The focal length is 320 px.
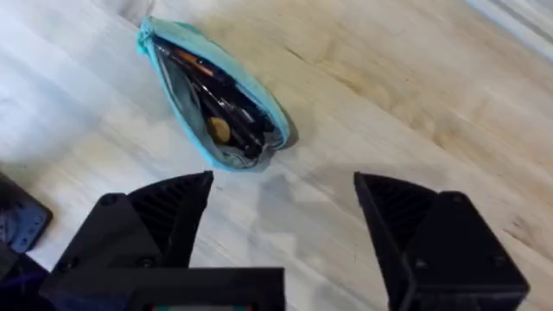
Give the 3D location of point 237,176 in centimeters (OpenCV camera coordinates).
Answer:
(-5.9, 3.5, 43.4)

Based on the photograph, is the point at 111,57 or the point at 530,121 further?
the point at 111,57

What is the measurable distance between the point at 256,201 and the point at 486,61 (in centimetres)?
35.4

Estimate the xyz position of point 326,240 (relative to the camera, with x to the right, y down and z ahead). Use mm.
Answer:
(61, 119, 420)

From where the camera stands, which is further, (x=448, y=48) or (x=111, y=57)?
(x=111, y=57)

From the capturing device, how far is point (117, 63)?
456 mm

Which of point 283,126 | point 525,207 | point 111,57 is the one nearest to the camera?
point 283,126

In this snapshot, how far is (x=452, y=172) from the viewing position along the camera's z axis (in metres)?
0.409

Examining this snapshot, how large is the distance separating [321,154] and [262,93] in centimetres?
12.5

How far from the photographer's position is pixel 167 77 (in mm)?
355

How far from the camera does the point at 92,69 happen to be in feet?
1.508

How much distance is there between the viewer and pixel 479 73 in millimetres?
411

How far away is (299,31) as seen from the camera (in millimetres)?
434

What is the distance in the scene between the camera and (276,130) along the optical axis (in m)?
0.403

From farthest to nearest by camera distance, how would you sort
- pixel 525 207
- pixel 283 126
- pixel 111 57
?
1. pixel 111 57
2. pixel 525 207
3. pixel 283 126

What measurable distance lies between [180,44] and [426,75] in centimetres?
31.1

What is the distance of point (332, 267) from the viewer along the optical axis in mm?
418

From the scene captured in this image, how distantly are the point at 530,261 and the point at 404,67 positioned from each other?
291 millimetres

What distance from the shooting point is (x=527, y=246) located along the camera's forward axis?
0.398 metres

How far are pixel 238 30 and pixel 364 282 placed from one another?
1.248ft

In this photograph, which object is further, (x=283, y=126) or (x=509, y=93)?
(x=509, y=93)

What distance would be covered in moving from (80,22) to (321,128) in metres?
0.386

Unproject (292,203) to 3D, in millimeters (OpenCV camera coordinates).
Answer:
(16, 71, 426)
